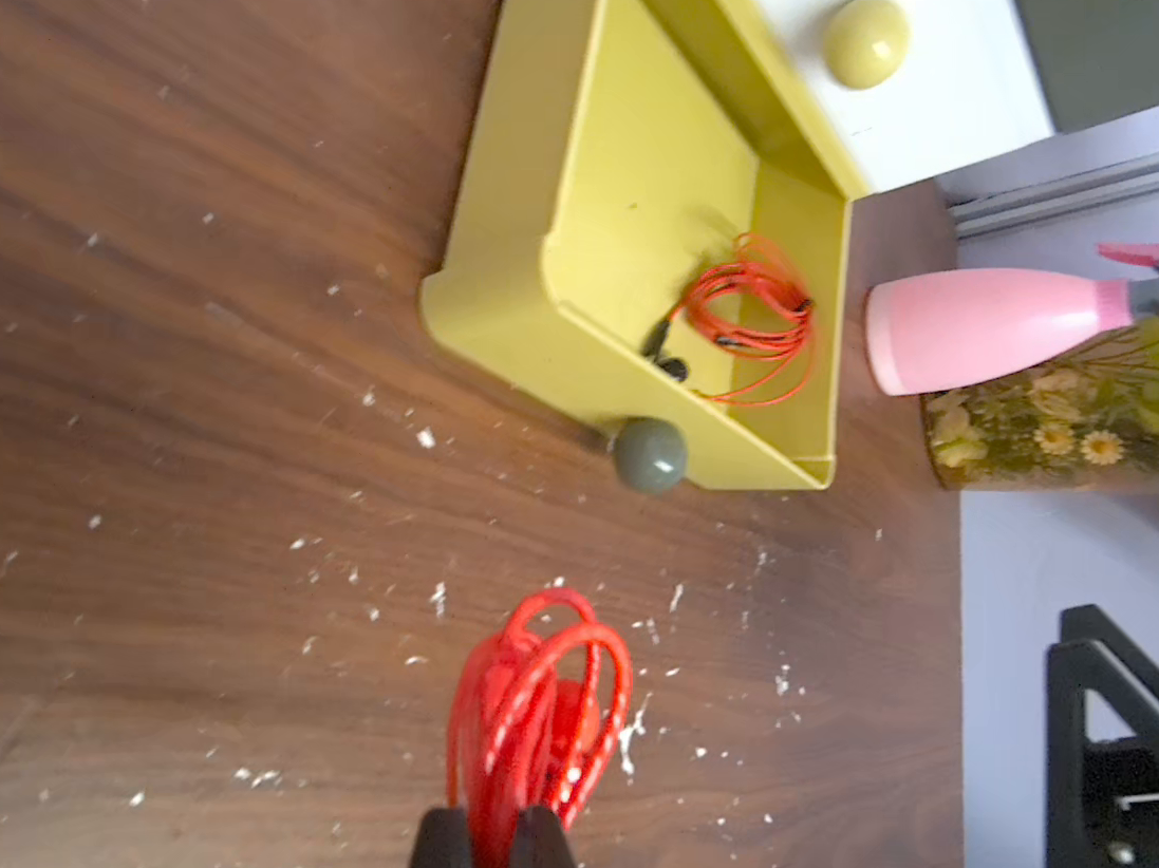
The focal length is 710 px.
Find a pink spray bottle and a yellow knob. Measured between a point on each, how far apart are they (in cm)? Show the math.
Pink spray bottle: pixel (965, 326), depth: about 50.4 cm
Yellow knob: pixel (865, 44), depth: about 25.3 cm
Gap in the image plane: about 20.5 cm
Depth gap = 50.4 - 25.3 = 25.1 cm
Straight-line distance = sqrt(gap in the image plane^2 + depth gap^2) = sqrt(20.5^2 + 25.1^2) = 32.4 cm
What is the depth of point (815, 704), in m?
0.424
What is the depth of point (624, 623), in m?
0.306
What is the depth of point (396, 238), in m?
0.239
